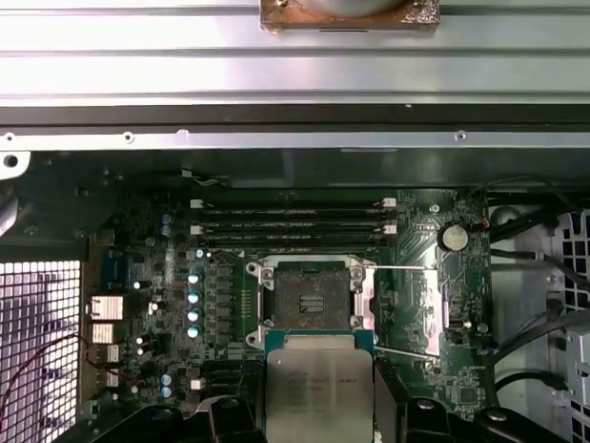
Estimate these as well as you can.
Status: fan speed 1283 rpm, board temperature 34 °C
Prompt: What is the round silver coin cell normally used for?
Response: Powering the clock and BIOS settings

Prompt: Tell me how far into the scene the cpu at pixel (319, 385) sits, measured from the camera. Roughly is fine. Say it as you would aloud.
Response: fifteen centimetres

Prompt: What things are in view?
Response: Processor, motherboard, open socket, memory slots, coin cell, cables, metal case, black gripper

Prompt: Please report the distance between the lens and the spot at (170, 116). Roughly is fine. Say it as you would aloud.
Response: sixteen centimetres

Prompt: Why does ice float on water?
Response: Ice floats because it is less dense than liquid water.

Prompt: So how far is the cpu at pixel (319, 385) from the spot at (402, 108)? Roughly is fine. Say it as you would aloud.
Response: twelve centimetres

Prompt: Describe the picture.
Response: A gripper holds a processor near the open socket of a green motherboard inside a metal computer case.

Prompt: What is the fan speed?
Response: The fan speed is 1283 rpm.

